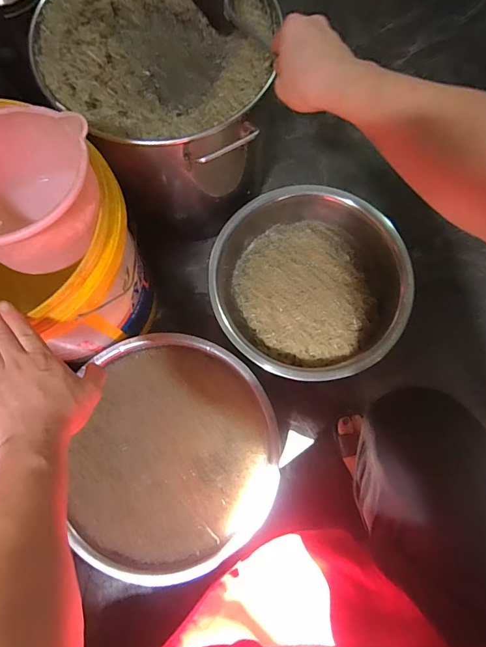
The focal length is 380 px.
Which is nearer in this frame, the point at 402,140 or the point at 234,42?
the point at 402,140

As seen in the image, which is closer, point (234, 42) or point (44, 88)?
point (44, 88)

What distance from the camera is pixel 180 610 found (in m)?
0.72

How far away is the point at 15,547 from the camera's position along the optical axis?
0.26m

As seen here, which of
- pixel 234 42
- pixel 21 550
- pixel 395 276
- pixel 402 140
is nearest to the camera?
pixel 21 550

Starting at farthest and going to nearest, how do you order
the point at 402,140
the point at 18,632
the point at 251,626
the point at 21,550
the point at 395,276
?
the point at 395,276 → the point at 251,626 → the point at 402,140 → the point at 21,550 → the point at 18,632

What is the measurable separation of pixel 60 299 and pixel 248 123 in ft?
1.12

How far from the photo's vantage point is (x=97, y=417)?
644 mm

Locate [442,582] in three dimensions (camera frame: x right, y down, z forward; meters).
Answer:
(0.183, 0.238, 0.349)

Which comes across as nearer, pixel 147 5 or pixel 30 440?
pixel 30 440

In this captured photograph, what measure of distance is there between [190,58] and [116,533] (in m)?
0.75

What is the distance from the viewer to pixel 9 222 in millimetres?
492

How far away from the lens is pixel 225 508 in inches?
24.21

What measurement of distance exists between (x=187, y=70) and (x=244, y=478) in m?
0.65

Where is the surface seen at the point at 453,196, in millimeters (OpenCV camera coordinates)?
(165, -100, 302)

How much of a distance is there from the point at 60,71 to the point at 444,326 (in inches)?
31.69

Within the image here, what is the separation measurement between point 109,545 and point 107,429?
175 mm

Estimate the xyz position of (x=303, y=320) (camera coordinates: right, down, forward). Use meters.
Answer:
(0.112, -0.005, 0.709)

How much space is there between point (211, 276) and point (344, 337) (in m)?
0.27

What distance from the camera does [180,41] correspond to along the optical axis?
604 mm

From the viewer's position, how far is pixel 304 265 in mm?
730

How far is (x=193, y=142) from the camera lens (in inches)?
20.68

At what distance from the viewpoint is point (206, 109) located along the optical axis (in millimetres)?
536
